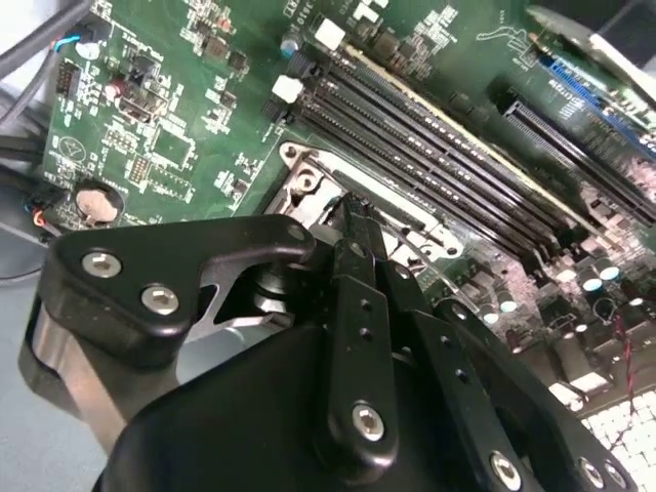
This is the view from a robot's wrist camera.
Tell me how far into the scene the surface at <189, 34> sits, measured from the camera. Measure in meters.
0.151

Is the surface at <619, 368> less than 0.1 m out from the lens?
no

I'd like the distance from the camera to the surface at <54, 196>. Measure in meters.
0.197

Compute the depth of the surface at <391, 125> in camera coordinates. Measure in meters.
0.167

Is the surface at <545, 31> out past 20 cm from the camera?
no

